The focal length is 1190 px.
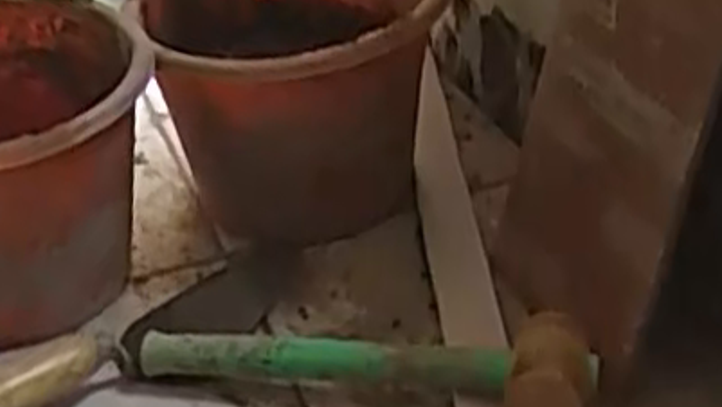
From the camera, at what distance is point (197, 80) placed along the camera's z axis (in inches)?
37.30

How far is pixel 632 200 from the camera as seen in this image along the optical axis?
2.547 ft

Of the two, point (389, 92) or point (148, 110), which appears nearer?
point (389, 92)

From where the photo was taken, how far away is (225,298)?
38.47 inches

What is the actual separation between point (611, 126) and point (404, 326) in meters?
0.259

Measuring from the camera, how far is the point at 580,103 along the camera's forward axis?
0.839 meters

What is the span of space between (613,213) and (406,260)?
0.262 m

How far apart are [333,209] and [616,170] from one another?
34.2 centimetres

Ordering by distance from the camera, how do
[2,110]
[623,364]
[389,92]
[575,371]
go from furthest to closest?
[2,110] → [389,92] → [623,364] → [575,371]

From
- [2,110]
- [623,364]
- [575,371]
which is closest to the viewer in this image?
[575,371]

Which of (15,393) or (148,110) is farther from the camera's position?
(148,110)

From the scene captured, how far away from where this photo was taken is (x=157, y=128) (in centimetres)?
123.6

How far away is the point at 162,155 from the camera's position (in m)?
1.165

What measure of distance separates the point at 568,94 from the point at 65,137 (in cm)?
35.5

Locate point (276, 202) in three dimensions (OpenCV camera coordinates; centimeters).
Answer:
(-7.7, -0.1, 108.5)

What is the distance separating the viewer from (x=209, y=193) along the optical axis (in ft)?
3.618

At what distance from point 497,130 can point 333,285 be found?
0.310 metres

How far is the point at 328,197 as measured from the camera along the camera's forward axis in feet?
3.493

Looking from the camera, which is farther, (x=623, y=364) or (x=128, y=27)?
(x=128, y=27)

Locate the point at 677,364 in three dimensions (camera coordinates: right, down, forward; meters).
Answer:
(0.220, 0.112, 0.846)

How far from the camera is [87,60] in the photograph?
0.990 meters

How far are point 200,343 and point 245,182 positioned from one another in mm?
245

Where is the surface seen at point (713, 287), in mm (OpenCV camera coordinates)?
(242, 57, 837)
